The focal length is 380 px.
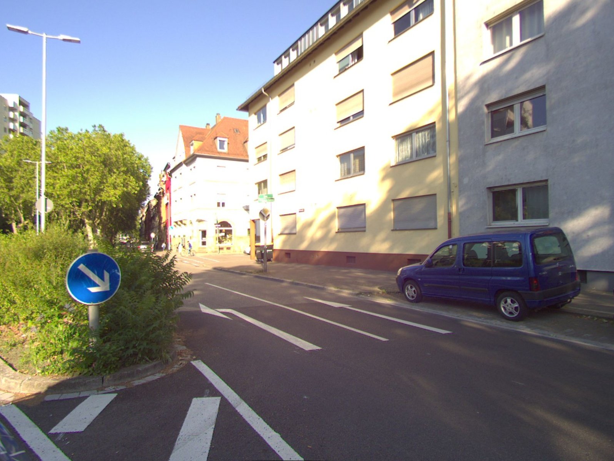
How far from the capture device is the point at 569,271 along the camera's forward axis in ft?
25.7

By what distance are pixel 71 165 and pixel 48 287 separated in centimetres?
3883

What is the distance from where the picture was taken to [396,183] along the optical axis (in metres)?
16.9

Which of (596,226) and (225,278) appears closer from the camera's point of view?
(596,226)

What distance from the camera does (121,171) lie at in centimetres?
4274

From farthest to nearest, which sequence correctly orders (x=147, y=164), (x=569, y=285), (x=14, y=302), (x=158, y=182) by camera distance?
(x=158, y=182) → (x=147, y=164) → (x=569, y=285) → (x=14, y=302)

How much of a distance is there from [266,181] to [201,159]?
20.3 meters

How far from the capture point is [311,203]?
75.3 feet

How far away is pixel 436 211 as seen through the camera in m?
15.2

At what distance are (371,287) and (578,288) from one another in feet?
19.4

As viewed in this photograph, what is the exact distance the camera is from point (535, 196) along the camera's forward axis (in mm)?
12435

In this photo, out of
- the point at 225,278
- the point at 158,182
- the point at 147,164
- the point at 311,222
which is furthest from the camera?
the point at 158,182

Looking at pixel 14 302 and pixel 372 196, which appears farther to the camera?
pixel 372 196

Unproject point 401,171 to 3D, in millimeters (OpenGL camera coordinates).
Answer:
(4036, 2447, -16673)

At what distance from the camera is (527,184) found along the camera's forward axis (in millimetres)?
12283

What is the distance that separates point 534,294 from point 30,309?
879cm

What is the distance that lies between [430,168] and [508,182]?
10.7 ft

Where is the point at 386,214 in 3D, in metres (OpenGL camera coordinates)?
(3.58, 0.70, -17.45)

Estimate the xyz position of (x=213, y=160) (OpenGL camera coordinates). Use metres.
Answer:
(-11.36, 8.34, -46.15)

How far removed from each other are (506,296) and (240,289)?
798cm

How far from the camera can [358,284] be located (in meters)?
13.6

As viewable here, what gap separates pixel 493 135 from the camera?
13.4 meters

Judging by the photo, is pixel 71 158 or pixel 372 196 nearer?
pixel 372 196
